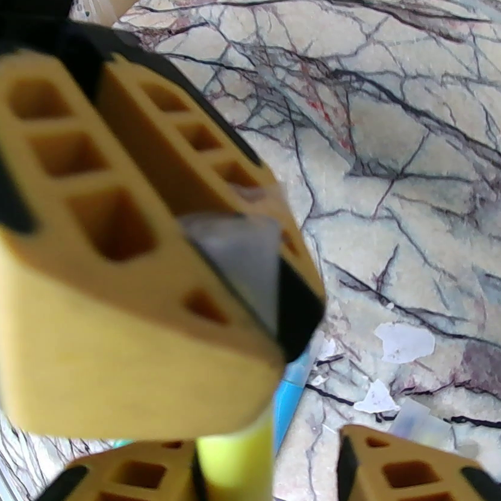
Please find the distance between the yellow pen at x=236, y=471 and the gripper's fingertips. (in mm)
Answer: 27 mm
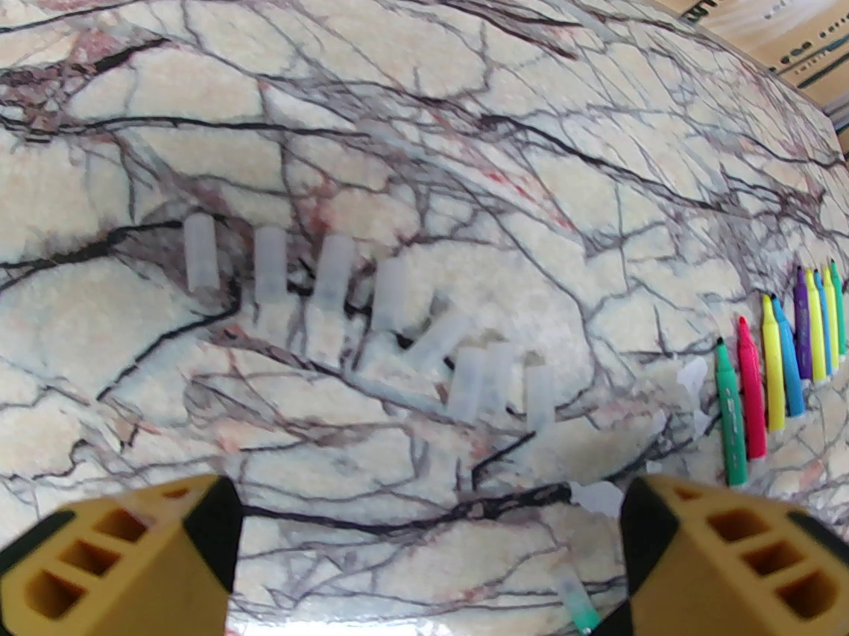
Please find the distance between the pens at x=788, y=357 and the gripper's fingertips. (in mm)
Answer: 410 mm
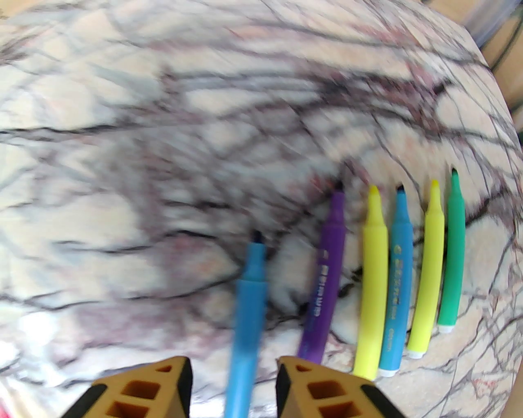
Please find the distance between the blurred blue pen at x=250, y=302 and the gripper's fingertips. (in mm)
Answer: 43 mm
